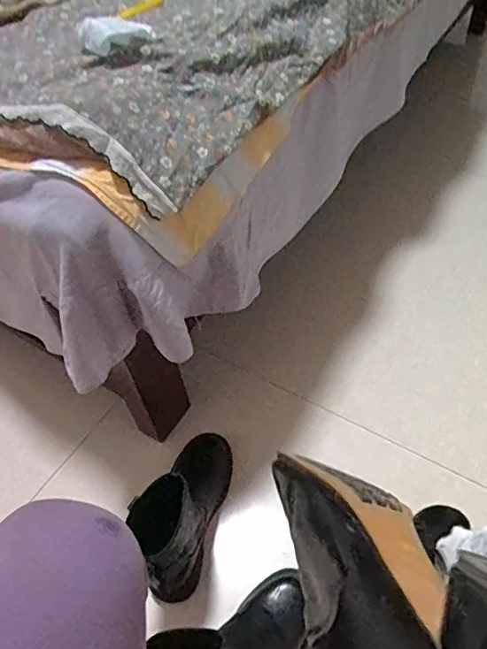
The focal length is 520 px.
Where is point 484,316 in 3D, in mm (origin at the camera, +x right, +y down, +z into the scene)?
(511, -16, 1092)

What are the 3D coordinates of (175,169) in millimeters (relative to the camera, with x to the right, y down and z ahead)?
(-74, -170, 565)

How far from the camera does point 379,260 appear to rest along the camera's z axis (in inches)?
46.92

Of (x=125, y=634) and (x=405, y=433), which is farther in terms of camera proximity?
(x=405, y=433)

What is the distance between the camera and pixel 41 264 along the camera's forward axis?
650 mm

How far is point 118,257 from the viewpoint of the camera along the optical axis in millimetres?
586

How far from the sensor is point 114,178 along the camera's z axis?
556 mm

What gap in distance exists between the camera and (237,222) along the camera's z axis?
2.156ft

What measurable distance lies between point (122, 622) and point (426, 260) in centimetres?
103.8

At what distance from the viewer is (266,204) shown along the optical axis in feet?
2.339

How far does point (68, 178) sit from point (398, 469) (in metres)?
0.709

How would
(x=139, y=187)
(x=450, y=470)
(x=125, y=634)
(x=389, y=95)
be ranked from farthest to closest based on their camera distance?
(x=389, y=95) > (x=450, y=470) > (x=139, y=187) > (x=125, y=634)

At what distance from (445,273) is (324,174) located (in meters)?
0.461

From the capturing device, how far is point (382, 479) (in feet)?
2.961

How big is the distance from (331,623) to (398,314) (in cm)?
89.2

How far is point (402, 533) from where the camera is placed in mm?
319

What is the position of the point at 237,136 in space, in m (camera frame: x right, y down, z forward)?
(-0.007, -0.220, 0.603)

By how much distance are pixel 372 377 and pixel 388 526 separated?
0.726 metres

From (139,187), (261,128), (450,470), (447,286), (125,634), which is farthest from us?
(447,286)

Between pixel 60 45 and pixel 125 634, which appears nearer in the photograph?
pixel 125 634

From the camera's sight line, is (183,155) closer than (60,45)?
Yes

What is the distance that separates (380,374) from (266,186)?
19.86 inches

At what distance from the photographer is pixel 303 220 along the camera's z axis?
838 millimetres
